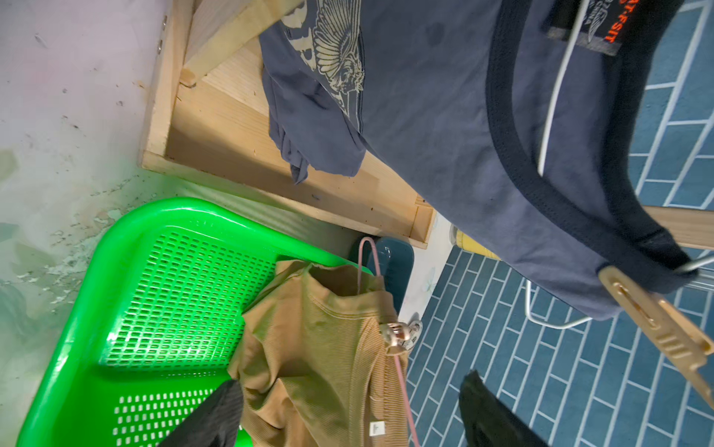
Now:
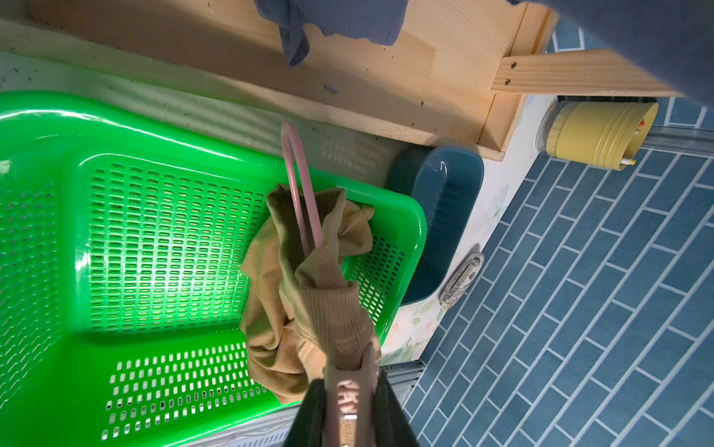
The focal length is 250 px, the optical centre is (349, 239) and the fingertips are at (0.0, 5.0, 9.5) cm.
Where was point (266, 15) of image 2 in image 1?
[287, 159]
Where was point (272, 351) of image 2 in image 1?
[262, 394]
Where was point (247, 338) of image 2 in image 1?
[240, 380]
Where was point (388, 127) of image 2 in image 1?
[351, 223]
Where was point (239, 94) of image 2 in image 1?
[269, 199]
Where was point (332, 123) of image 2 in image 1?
[318, 218]
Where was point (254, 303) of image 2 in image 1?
[249, 348]
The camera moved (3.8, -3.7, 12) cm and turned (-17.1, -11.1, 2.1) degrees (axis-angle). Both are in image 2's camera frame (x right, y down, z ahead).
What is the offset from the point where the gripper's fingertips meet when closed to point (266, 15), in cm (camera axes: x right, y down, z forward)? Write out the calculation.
Match in image 1: (287, 159)
Lens distortion: small
With the camera's turn undone = (287, 159) rotated by (17.1, 11.1, -2.1) degrees = (327, 71)
Parallax in x = 327 − 266 = 61 px
Pixels from centre = 327 − 349 = -22 px
Depth = (focal length × move right − pixels from centre × move ahead) / parallax = (250 × 3.8 − (-22) × 12) / 61 = (950 − (-264)) / 61 = 1214 / 61 = 19.9 cm
Right of the camera ≈ -6.5 cm
Down from the camera ≈ -16.7 cm
From the fingertips = (right, down, depth) − fingertips = (-6.5, -16.7, 19.9) − (0.0, 5.0, 9.5) = (-6.5, -21.7, 10.4) cm
Between the fingers? no
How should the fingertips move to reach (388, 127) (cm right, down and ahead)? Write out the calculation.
Match in image 1: (351, 223)
Lens distortion: small, but non-square pixels can throw off triangulation
Depth ≈ 28.5 cm
Right of the camera ≈ 4.5 cm
Down from the camera ≈ -11.9 cm
From the fingertips = (right, down, depth) − fingertips = (4.5, -11.9, 28.5) − (0.0, 5.0, 9.5) = (4.5, -16.9, 19.0) cm
Between the fingers? no
